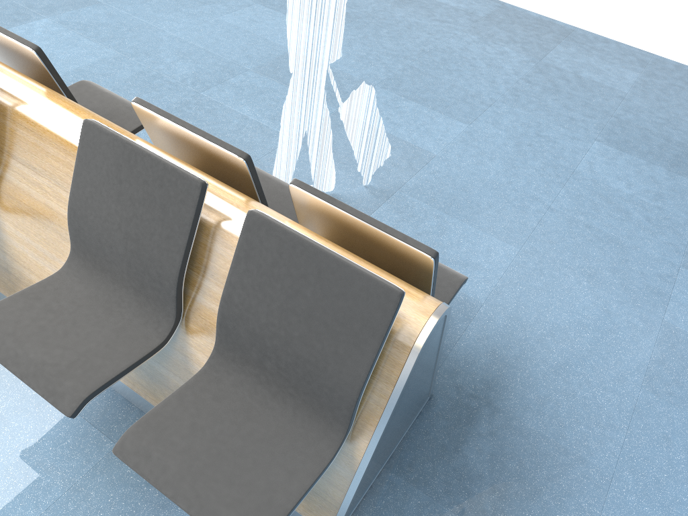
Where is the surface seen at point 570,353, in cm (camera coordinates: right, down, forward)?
(99, 42, 260)

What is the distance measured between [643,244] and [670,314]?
20.4 inches

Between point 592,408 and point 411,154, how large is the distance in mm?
1825

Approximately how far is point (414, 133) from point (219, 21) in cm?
196

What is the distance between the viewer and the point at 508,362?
252 centimetres

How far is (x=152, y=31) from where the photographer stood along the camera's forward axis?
437 cm

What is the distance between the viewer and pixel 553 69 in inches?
191

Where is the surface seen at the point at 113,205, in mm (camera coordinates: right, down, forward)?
(-713, -163, 1846)

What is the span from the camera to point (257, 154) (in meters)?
3.40

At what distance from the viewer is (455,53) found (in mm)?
4828

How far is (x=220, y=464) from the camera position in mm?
1593

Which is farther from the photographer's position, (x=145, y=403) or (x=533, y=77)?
(x=533, y=77)

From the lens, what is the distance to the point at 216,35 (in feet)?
14.6

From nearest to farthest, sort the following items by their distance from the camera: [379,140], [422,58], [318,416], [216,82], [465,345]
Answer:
[318,416] < [465,345] < [379,140] < [216,82] < [422,58]

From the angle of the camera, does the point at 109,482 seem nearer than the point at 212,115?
Yes

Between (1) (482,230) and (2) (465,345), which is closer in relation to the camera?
(2) (465,345)

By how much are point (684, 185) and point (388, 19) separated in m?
2.77

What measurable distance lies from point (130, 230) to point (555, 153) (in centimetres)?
294

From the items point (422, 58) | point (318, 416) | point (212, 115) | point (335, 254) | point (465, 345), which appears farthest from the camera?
point (422, 58)

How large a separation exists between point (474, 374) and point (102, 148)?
1635 millimetres

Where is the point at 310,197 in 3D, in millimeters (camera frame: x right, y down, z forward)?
(-98, -176, 1729)

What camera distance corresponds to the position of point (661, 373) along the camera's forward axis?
2.59 m

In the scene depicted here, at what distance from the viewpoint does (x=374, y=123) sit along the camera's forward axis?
9.98 ft
